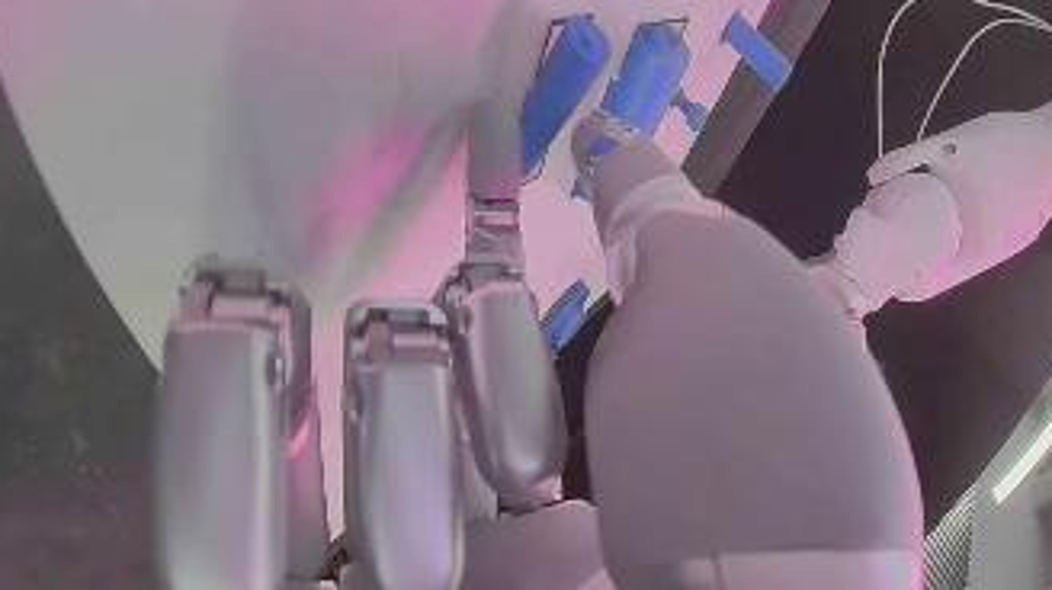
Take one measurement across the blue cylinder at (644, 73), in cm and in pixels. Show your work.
Actual size ≈ 2.3 cm
Opposite edges: (624, 64), (679, 91)
Size in the image = √((679 - 624)² + (91 - 64)²) = 61 px
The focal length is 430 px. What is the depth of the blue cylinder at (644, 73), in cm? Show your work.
Distance = focal length × actual size / size in the image = 430 × 2.3 / 61 = 16.2 cm
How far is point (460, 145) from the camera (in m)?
0.139
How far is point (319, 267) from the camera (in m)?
0.119
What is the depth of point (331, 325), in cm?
14.2
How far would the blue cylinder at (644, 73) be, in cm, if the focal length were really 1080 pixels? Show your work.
Distance = focal length × actual size / size in the image = 1080 × 2.3 / 61 = 40.7 cm
